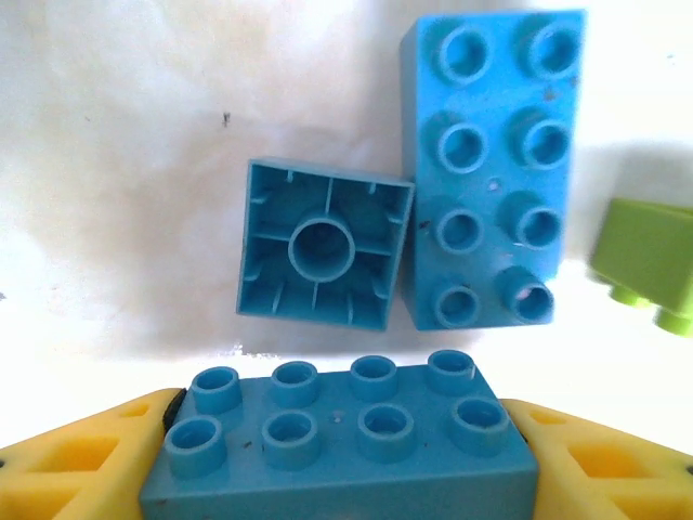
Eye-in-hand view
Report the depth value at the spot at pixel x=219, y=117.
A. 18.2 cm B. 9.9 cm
B. 9.9 cm
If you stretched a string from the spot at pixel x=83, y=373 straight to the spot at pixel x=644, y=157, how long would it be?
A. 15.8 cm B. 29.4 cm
A. 15.8 cm
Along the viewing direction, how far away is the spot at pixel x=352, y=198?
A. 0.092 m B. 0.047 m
A. 0.092 m
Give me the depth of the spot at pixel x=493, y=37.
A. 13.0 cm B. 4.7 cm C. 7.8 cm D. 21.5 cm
C. 7.8 cm
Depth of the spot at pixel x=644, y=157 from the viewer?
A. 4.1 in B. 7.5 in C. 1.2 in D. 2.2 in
A. 4.1 in
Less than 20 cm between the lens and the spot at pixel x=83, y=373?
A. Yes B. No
A. Yes
